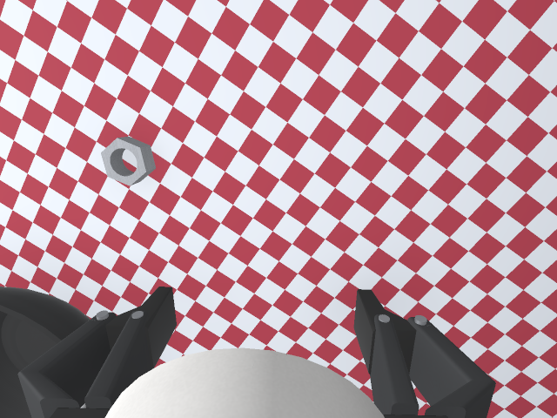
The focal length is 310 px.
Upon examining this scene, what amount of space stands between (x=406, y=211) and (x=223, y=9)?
121mm

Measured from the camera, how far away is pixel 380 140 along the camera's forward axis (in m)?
0.14

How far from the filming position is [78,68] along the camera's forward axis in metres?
0.14

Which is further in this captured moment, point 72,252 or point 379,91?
point 72,252

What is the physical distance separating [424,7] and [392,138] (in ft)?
0.17

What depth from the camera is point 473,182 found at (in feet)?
0.47

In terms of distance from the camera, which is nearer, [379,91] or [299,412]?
[299,412]

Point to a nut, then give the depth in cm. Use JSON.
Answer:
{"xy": [118, 165], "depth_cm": 15.0}

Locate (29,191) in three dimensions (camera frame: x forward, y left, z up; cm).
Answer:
(16.3, 13.0, 0.9)

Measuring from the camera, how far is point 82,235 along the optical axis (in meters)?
0.17

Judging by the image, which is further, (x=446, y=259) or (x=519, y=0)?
(x=446, y=259)

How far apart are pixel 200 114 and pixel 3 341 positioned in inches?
7.23

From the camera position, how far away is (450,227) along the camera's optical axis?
5.92 inches

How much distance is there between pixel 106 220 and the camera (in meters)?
0.16

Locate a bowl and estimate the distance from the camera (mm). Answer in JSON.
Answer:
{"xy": [29, 340], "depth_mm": 187}

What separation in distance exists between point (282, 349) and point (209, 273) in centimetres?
6.1

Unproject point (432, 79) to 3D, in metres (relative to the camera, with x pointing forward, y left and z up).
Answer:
(0.133, -0.065, 0.055)

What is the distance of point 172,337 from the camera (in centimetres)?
18.2

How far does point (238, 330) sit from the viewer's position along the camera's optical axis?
0.582ft
